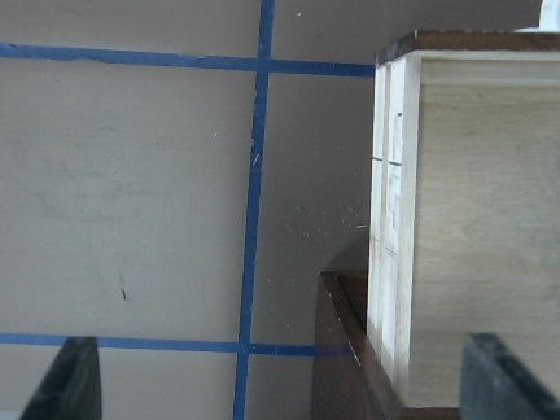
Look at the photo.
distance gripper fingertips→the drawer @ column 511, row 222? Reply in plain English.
Measured from the fingertips, the drawer @ column 511, row 222 is 26.1 centimeters away.
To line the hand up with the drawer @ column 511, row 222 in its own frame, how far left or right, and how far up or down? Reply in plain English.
The sideways and vertical offset from the gripper's axis to the drawer @ column 511, row 222 is 15.0 centimeters right and 2.1 centimeters down.
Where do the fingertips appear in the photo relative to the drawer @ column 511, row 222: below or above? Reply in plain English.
In the photo, the fingertips are below the drawer @ column 511, row 222.
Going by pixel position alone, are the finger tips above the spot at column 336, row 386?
Yes.
